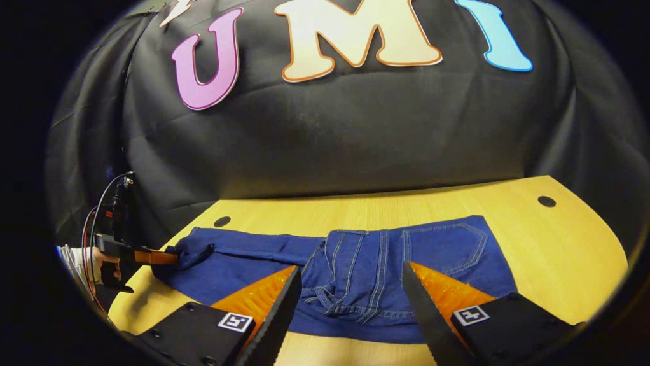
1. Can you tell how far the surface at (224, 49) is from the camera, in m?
0.366 meters.
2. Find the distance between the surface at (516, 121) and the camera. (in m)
0.311 meters.
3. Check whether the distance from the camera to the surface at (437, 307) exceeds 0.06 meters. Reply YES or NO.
YES.
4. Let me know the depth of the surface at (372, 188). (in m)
0.506 meters.
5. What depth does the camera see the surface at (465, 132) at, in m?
0.371 meters.
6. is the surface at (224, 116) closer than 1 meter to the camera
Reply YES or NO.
YES.
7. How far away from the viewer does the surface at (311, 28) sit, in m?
0.339 meters.
